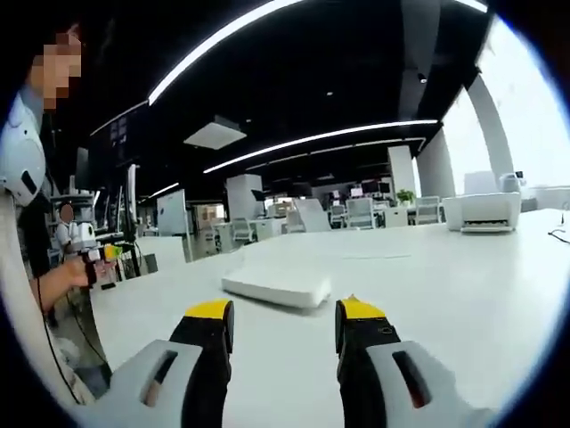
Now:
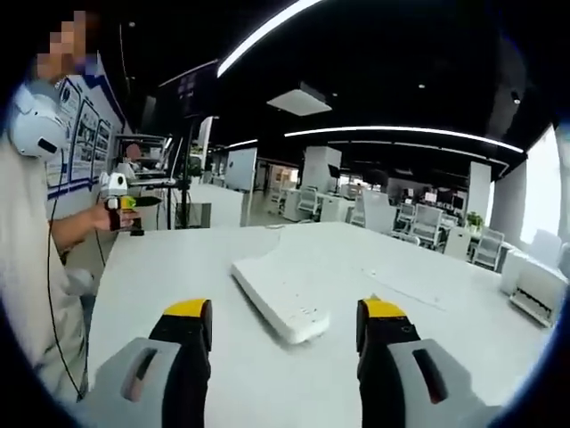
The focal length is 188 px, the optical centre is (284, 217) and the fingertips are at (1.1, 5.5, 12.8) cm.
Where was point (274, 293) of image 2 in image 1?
[276, 281]
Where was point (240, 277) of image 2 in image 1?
[237, 285]
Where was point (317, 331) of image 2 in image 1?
[326, 290]
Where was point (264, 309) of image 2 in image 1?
[273, 296]
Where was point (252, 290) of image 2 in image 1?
[256, 287]
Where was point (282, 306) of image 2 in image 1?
[289, 284]
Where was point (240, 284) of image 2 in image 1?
[238, 293]
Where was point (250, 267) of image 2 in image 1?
[240, 274]
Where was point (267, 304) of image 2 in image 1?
[277, 289]
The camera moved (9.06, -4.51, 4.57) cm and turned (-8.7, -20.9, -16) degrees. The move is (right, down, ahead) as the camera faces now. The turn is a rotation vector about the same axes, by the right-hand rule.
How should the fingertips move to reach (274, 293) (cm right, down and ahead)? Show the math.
In image 1: (276, 281)
Lens distortion: small
Corrected for the turn = (276, 281) rotated by (8.7, 20.9, 16) degrees = (331, 257)
Shift in x = 331 - 274 = 57 px
Pixels from centre = 331 - 284 = 47 px
Depth = (focal length * move right - pixels from centre * move ahead) / shift = (188 * 9.06 - 47 * 4.57) / 57 = (1703.28 - 214.79) / 57 = 1488.49 / 57 = 26.1 cm
Right of the camera: about -1.5 cm
Down from the camera: about 11.3 cm
From the fingertips = (right, down, depth) - fingertips = (-1.5, 11.3, 26.1) - (1.1, 5.5, 12.8) = (-2.6, 5.8, 13.3) cm
Would closing now pinch that exact spot? no
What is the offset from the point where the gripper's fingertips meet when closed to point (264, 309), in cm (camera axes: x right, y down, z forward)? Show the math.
In image 1: (273, 296)
Lens distortion: small
Corrected for the turn = (273, 296) rotated by (8.7, 20.9, 16) degrees = (324, 269)
Shift in x = 324 - 264 = 60 px
Pixels from centre = 324 - 284 = 40 px
Depth = (focal length * move right - pixels from centre * move ahead) / shift = (188 * 9.06 - 40 * 4.57) / 60 = (1703.28 - 182.8) / 60 = 1520.48 / 60 = 25.3 cm
Right of the camera: about -3.1 cm
Down from the camera: about 13.7 cm
From the fingertips = (right, down, depth) - fingertips = (-3.1, 13.7, 25.3) - (1.1, 5.5, 12.8) = (-4.2, 8.2, 12.5) cm
Would closing now pinch that exact spot? no
